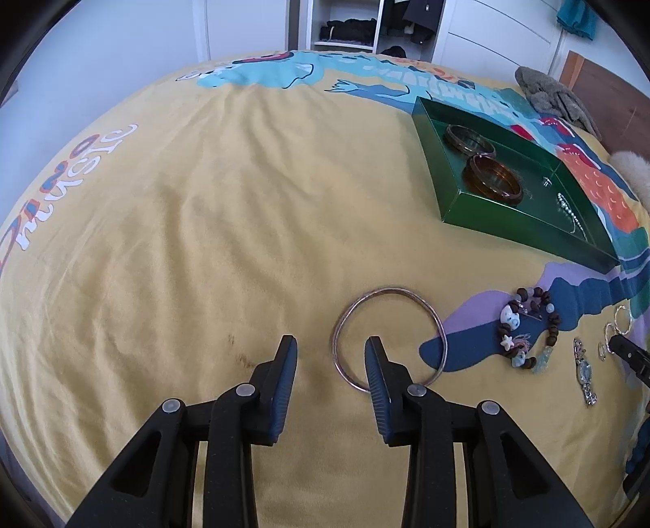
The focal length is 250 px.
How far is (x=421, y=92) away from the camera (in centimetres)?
36.9

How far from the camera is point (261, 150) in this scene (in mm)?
217

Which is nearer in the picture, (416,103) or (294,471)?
(294,471)

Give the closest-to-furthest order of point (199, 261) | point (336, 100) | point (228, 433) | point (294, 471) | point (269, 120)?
point (228, 433) → point (294, 471) → point (199, 261) → point (269, 120) → point (336, 100)

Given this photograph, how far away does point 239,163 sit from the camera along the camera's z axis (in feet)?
0.669

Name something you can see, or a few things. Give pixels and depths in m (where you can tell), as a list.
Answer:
- thin metal bangle (344, 319)
- watch (586, 375)
- green tray (516, 221): 0.162 m
- beaded bracelet (527, 332)

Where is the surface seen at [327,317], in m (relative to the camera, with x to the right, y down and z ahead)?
(-0.002, 0.024, 0.145)

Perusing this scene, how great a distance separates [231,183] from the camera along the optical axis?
0.189 metres

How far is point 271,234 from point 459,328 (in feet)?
0.459

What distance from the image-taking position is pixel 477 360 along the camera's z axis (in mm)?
133

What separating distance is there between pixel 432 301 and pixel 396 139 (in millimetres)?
192

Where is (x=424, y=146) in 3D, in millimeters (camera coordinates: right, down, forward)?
(103, -143, 234)

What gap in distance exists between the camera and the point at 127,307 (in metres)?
0.125

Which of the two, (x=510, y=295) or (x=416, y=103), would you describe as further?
(x=416, y=103)

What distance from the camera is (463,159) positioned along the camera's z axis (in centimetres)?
24.0

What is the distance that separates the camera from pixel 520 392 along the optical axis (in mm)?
119

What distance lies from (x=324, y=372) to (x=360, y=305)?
0.046 m

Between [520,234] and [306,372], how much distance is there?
0.206m
